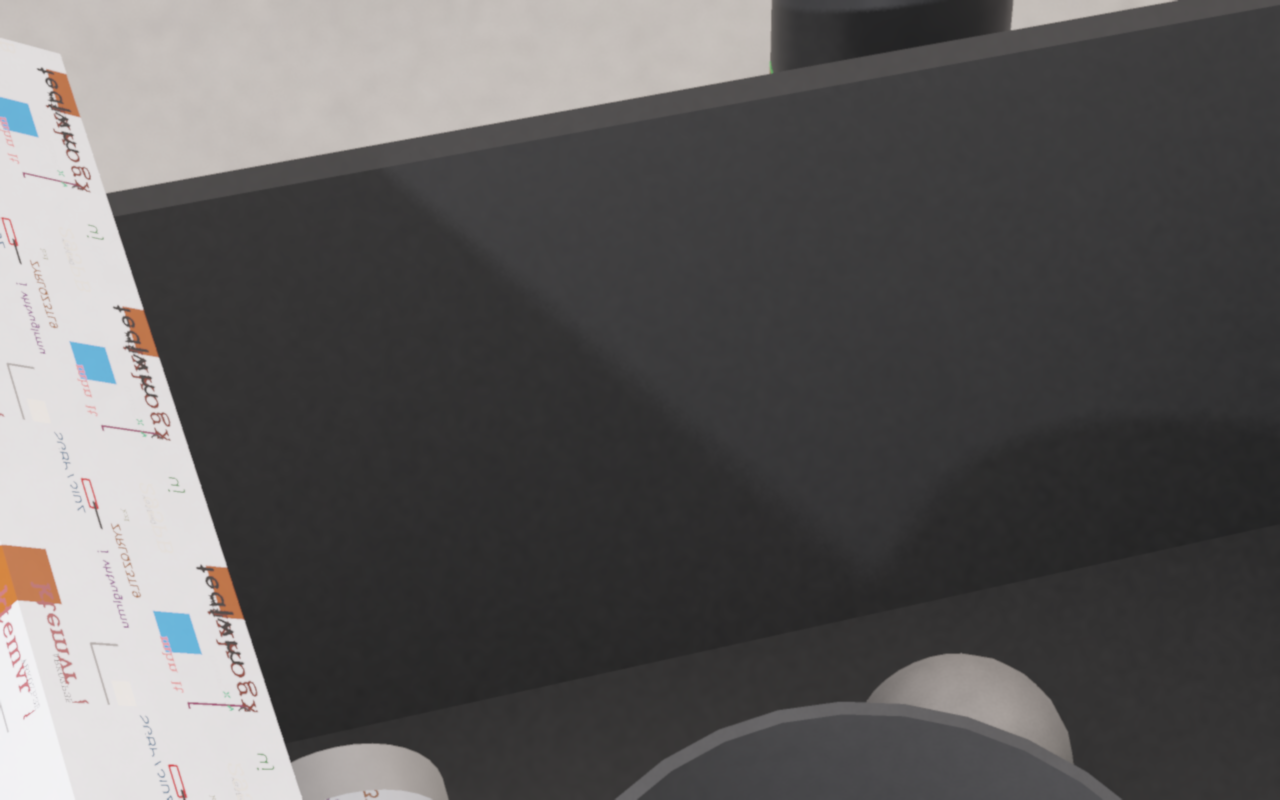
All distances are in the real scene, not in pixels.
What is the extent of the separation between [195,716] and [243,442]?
0.264 metres

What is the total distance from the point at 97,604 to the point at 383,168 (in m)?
0.237

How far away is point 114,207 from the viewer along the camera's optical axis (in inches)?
29.59

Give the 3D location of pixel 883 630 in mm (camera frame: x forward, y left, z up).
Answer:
(932, -79, -75)

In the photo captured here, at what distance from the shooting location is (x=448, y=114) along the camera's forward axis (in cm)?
140.1

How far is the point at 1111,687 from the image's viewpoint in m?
0.913

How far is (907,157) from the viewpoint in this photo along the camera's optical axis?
2.666 ft

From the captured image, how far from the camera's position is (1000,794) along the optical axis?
26.00 inches

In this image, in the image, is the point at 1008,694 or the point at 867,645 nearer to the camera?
the point at 1008,694

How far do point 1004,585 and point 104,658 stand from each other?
45.9cm

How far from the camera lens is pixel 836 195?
814 mm

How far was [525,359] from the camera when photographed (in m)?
0.822

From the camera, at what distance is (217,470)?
81.7 centimetres

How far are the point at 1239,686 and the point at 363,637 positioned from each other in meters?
0.279

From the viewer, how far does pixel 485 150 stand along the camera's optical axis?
769 millimetres

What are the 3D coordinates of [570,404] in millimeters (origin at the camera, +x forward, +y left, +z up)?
(838, 20, -1)

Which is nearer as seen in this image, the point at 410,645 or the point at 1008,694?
the point at 1008,694

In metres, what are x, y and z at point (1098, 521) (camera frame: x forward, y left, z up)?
(0.939, -0.151, -0.040)

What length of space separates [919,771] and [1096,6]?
75.6cm

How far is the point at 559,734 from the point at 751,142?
215 millimetres

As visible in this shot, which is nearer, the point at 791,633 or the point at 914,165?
the point at 914,165
